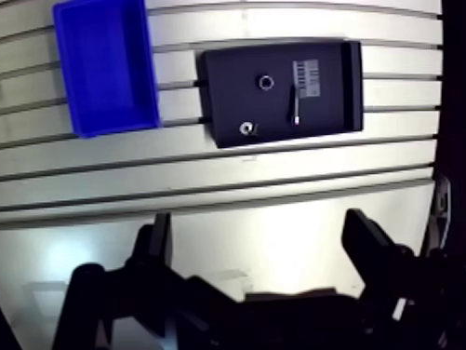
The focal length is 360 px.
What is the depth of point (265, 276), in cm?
56.2
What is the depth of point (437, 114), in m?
0.48
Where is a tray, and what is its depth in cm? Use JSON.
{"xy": [232, 74], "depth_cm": 44.1}
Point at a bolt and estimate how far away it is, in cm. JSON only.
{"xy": [297, 100], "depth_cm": 45.2}
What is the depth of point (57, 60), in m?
0.43
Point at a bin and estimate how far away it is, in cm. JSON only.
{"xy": [103, 66], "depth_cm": 43.2}
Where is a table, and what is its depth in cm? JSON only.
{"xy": [175, 186], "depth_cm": 50.4}
